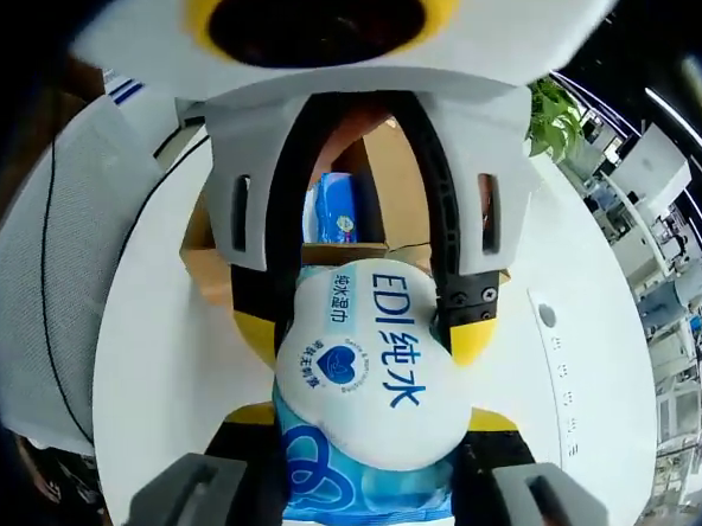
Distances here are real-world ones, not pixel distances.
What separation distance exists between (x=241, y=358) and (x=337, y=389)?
156 millimetres

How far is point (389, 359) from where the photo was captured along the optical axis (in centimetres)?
8.2

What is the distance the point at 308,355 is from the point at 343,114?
0.082 m

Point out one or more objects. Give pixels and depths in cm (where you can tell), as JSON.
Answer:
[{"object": "table", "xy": [572, 374], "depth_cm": 22.4}, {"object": "green plant", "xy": [555, 114]}, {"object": "open brown shoe box", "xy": [407, 185]}]

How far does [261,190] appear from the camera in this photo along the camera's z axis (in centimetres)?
7.3

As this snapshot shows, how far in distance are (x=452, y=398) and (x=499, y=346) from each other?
0.219 meters

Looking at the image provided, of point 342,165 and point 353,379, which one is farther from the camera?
point 342,165

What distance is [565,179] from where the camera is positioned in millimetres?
672

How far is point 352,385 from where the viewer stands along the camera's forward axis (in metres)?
0.073

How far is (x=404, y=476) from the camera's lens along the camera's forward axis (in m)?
0.055

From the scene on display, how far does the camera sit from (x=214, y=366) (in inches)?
7.20

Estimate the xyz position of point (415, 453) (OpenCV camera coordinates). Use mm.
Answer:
(19, 57, 57)

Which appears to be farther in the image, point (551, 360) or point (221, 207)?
point (551, 360)

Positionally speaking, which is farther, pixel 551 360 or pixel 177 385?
pixel 551 360

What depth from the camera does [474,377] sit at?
212 mm

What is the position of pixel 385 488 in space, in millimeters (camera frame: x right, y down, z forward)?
(9, 69, 53)

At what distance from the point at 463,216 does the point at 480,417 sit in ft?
0.246

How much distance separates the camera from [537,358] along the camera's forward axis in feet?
0.767
